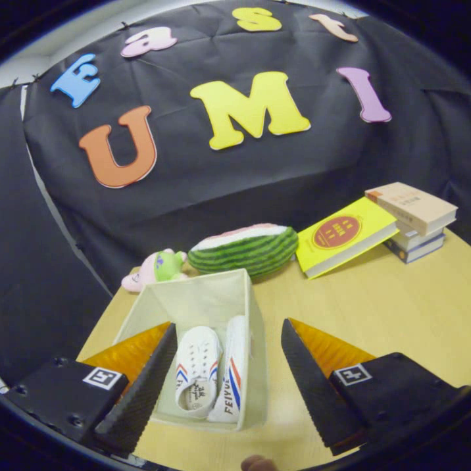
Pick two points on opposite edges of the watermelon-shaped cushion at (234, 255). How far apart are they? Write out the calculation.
Actual span ~ 28.0 cm
Edges: (193, 266), (297, 239)
Apparent span = sqrt((297 - 193)**2 + (266 - 239)**2) = 107 px
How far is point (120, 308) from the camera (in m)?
0.594
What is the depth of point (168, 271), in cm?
56.5
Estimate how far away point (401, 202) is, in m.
0.434
